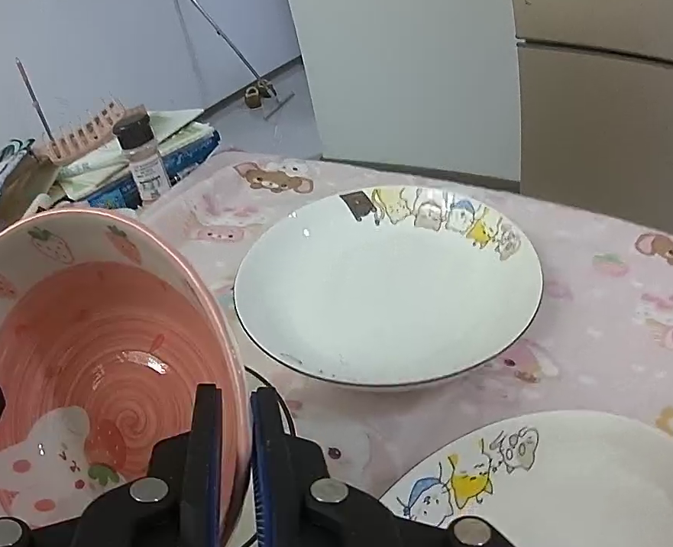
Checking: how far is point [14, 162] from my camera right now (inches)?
~17.5 inches.
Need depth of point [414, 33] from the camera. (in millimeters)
~1554 millimeters.
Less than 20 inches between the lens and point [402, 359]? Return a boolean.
True
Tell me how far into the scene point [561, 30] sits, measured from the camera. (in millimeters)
~890 millimeters.
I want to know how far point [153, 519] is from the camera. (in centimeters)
~6.6 centimeters.
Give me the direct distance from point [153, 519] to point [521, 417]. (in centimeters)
~18.2 centimeters.
